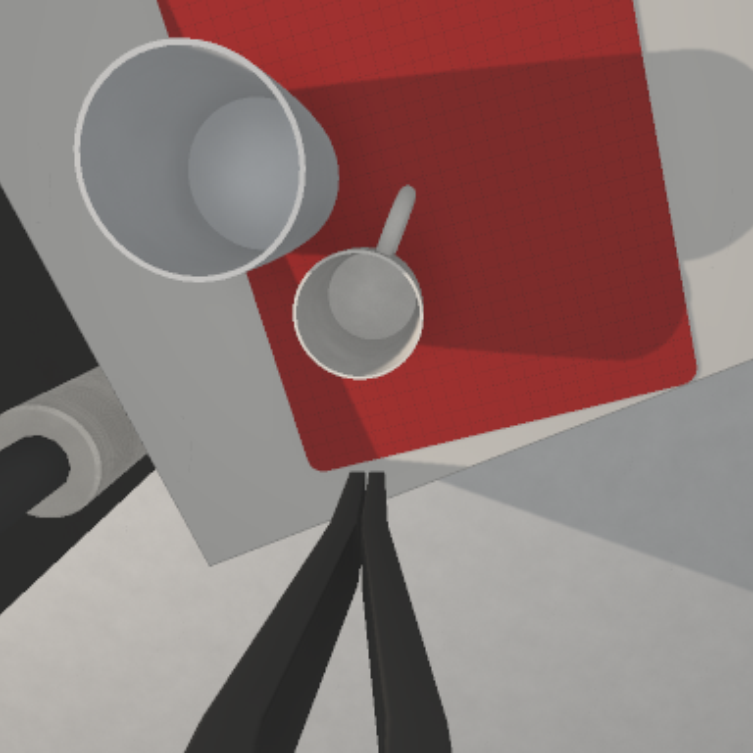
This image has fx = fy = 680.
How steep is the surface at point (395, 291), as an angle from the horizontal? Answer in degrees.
0°
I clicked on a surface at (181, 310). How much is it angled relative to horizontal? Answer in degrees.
0°
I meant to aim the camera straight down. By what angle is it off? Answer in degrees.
15°
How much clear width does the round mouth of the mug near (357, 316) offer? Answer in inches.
3 inches
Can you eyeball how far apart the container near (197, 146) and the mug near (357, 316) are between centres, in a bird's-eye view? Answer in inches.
4 inches
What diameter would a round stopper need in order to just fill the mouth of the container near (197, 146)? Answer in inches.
4 inches
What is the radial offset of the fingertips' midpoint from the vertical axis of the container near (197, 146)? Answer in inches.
5 inches
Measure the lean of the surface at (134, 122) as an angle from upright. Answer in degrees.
1°
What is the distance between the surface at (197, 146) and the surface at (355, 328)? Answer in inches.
6 inches
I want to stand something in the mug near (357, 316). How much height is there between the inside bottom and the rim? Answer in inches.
3 inches
